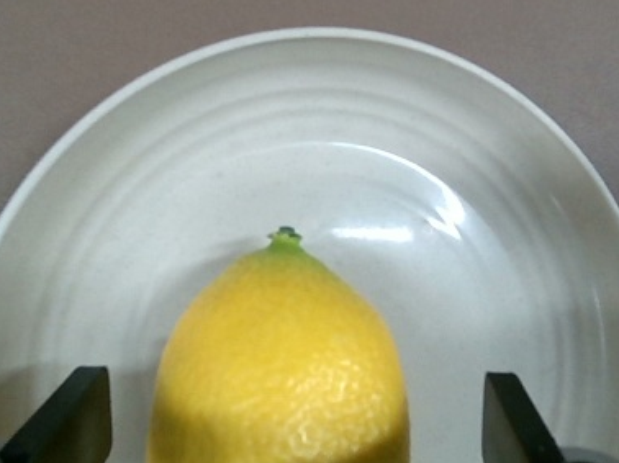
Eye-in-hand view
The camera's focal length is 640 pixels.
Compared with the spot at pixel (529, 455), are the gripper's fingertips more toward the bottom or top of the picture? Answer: Top
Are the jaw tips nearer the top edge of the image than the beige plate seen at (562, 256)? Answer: Nope
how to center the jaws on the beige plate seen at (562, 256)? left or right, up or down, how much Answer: Right 3.2 inches, up 1.2 inches
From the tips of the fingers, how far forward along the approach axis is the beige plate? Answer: About 1.4 inches
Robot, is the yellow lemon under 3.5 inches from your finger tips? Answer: Yep
